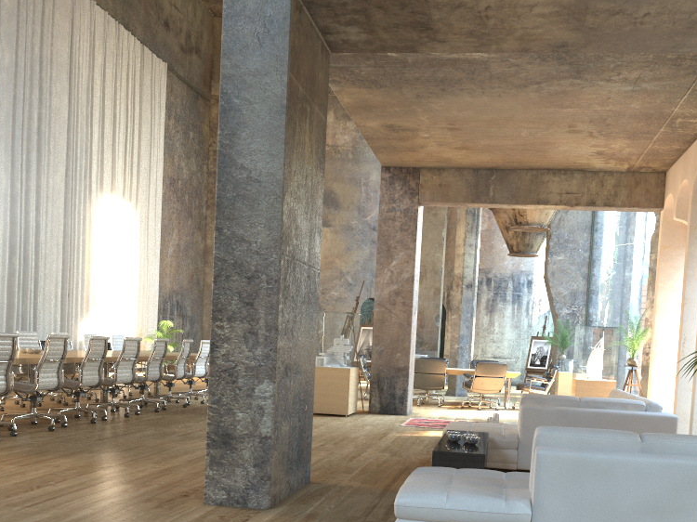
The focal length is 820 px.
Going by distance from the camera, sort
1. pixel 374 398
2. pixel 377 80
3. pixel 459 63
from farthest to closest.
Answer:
pixel 374 398, pixel 377 80, pixel 459 63

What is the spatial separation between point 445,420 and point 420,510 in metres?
8.24

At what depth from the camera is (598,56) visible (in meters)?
7.87

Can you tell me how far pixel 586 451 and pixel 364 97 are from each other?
21.0 ft

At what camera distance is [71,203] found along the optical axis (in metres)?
19.2

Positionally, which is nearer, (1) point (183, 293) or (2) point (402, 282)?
(2) point (402, 282)

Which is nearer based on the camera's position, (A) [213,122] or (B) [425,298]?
(B) [425,298]

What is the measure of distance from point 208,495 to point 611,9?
4001mm

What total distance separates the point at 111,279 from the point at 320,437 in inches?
521

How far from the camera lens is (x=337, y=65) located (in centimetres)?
860

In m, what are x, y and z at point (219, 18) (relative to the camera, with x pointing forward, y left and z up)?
(28.76, 4.20, 7.84)

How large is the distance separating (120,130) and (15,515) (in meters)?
18.0

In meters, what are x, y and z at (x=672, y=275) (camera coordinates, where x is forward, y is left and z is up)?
(12.14, -4.83, -0.21)

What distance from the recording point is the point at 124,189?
21.8m

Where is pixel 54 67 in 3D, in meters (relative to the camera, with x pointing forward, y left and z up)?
(18.69, 6.28, 4.06)

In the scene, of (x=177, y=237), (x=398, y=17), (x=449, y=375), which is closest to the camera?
(x=398, y=17)

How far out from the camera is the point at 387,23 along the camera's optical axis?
586 centimetres

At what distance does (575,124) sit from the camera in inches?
399

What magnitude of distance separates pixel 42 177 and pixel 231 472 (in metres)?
14.4

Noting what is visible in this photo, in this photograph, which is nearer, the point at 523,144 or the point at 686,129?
the point at 686,129

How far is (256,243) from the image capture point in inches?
208

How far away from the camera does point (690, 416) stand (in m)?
9.27

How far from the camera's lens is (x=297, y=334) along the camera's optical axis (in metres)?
5.70
